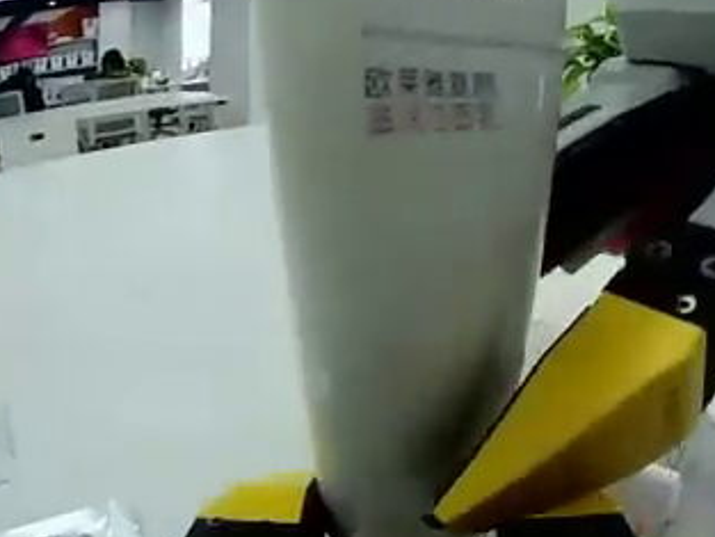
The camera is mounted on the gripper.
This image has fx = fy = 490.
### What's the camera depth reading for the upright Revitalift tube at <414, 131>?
Approx. 6.2 cm

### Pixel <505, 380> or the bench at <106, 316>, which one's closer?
Pixel <505, 380>

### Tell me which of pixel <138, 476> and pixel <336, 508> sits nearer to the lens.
Pixel <336, 508>

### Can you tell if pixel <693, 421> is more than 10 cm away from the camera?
Nope

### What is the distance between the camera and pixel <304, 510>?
Approx. 9.1 cm

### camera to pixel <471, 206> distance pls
Approx. 6.9 cm

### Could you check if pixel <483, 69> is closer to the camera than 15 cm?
Yep

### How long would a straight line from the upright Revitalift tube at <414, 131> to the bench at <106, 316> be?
Approx. 28.4 cm

